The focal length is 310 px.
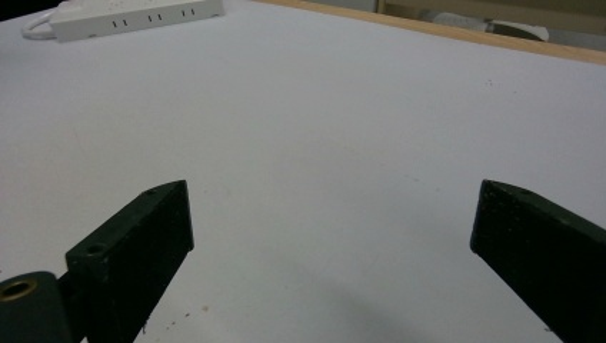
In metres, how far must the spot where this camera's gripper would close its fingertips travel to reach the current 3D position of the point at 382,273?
0.066

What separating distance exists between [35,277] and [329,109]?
22.4cm

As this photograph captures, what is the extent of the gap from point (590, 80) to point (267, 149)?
0.288m

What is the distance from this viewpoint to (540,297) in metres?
0.074

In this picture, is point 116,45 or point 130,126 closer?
point 130,126

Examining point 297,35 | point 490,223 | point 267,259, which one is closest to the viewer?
point 490,223

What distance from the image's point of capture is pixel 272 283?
0.150 meters

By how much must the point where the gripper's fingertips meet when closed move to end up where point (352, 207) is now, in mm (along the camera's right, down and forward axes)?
(20, 15, 70)

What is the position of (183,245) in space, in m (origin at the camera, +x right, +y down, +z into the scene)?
(-0.034, 0.021, 0.089)

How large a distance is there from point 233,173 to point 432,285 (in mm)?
134

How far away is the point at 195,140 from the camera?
234 millimetres

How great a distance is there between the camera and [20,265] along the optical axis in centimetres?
16.3

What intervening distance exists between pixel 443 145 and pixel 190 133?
18.8cm

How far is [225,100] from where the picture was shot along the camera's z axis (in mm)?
273

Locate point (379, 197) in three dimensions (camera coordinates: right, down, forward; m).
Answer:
(0.046, 0.016, 0.187)

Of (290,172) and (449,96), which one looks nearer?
(290,172)

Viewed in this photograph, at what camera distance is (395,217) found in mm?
175

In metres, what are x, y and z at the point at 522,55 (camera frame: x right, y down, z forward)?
(0.222, -0.117, 0.312)

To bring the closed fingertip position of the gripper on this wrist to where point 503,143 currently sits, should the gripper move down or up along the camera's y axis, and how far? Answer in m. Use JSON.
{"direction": "up", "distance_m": 0.026}

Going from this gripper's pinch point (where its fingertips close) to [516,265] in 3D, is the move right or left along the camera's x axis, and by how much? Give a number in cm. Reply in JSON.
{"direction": "right", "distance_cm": 4.7}

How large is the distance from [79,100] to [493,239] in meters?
0.338

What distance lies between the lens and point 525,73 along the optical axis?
0.285 metres

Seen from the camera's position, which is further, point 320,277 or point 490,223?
point 320,277

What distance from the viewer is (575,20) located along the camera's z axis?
1.042 meters

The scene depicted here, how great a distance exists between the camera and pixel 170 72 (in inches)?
12.56

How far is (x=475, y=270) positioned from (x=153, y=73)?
1.074ft

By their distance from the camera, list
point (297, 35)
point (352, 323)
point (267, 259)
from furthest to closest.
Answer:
point (297, 35) → point (267, 259) → point (352, 323)
